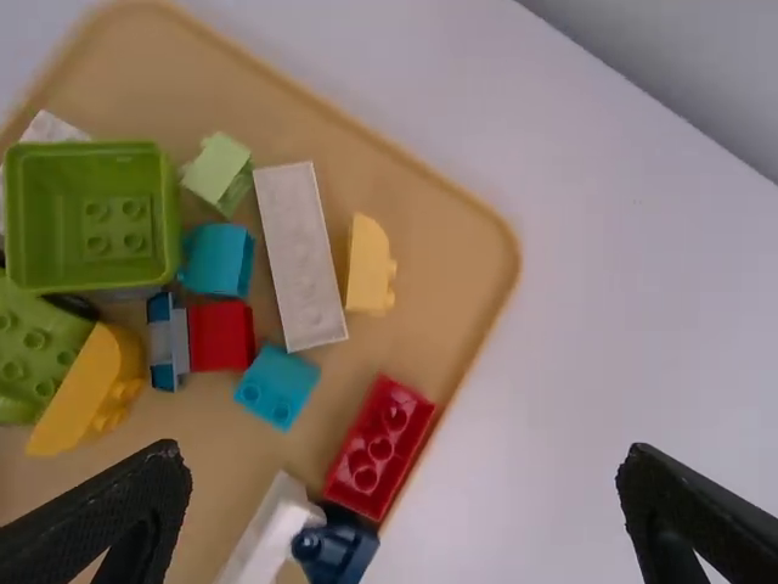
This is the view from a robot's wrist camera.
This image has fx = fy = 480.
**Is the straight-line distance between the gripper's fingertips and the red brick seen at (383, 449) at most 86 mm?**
No.

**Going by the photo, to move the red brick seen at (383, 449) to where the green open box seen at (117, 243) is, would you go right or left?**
left

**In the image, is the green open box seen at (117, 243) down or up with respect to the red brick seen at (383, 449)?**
up

